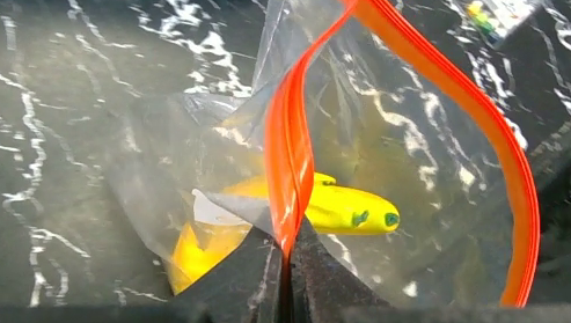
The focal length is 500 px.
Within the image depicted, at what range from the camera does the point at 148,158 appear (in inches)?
14.79

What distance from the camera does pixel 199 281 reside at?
9.5 centimetres

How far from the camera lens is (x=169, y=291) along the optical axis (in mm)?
357

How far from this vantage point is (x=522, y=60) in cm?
52.3

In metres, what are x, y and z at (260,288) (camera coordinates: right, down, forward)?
(-0.005, 0.023, 0.091)

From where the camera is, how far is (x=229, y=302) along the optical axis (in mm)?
83

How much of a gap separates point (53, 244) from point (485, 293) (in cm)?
33.6

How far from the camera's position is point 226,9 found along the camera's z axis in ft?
1.402

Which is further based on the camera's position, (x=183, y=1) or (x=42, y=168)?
(x=183, y=1)

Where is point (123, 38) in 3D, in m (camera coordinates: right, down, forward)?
(-0.126, -0.096, 0.392)

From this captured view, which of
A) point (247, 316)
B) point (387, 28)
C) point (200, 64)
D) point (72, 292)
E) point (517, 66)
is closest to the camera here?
point (247, 316)

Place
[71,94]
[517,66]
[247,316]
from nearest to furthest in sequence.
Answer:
1. [247,316]
2. [71,94]
3. [517,66]

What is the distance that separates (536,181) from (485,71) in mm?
121

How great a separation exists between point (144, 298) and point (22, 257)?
84mm

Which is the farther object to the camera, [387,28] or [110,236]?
[110,236]

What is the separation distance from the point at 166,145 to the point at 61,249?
0.337 feet

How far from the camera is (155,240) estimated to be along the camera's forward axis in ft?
1.188

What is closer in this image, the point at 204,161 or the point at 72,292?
the point at 72,292

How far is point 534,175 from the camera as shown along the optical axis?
491mm

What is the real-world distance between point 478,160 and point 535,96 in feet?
0.417

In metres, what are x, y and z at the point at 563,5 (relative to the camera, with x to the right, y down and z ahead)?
(0.320, -0.180, 0.566)

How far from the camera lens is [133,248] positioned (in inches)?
14.03

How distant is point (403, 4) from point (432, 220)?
216mm
